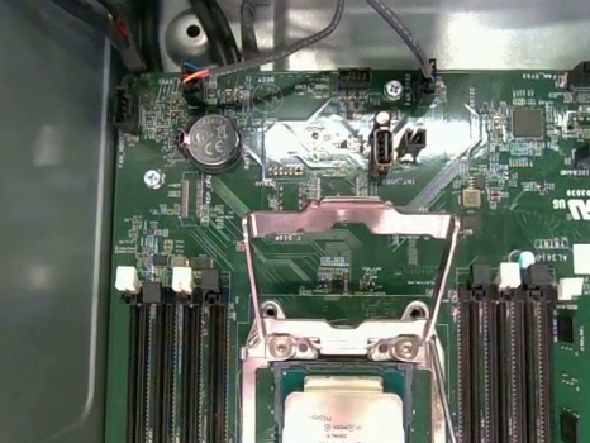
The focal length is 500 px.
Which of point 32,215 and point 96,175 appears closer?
point 32,215

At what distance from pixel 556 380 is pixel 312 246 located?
0.101 meters

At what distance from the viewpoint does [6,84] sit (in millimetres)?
141

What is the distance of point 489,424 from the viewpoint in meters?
0.176

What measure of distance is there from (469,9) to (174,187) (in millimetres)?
146

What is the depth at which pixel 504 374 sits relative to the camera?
178 mm

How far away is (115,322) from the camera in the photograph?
0.191 m

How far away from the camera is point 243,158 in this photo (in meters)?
0.200

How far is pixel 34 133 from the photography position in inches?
6.03

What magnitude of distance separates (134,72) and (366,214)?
125mm

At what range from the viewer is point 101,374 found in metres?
0.189

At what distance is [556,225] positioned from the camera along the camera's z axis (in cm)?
18.8

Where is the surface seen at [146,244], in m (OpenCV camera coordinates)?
(-0.058, 0.009, 0.197)

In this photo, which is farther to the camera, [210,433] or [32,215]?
[210,433]

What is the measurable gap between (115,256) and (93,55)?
0.076 meters

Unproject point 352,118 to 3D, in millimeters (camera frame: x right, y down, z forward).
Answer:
(23, -41, 199)

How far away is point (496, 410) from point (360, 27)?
0.164 m

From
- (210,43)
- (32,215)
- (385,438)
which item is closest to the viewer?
(32,215)

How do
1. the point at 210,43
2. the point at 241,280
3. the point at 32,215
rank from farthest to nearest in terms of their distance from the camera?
the point at 210,43, the point at 241,280, the point at 32,215

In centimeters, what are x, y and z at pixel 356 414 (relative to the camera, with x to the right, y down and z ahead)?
(2.2, 6.9, 17.3)

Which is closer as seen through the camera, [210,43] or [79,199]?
[79,199]

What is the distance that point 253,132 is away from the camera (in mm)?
201

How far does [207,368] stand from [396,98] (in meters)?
0.128
